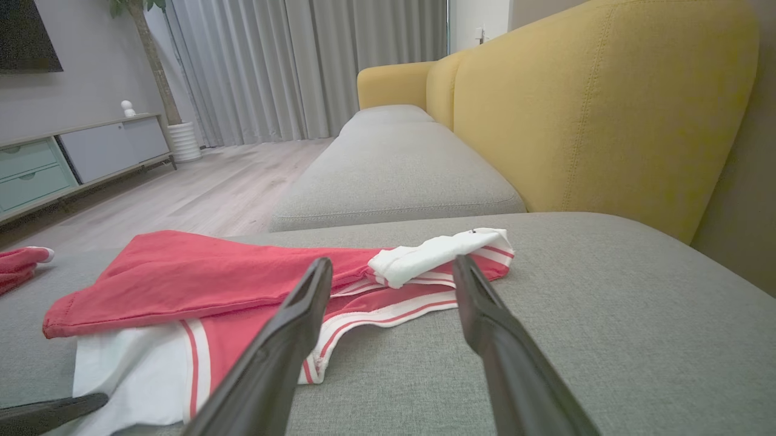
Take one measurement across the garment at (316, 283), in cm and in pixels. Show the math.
Physical size ≈ 38.4 cm
Opposite edges: (77, 352), (503, 231)
Apparent size = √((503 - 77)² + (352 - 231)²) = 443 px
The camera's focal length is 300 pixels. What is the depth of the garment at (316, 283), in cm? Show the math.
Depth = focal length × physical size / apparent size = 300 × 38.4 / 443 = 26.0 cm
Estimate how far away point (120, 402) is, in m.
0.201
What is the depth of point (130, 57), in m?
2.666
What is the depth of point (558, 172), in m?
0.557
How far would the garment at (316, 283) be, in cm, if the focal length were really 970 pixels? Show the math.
Depth = focal length × physical size / apparent size = 970 × 38.4 / 443 = 84.1 cm
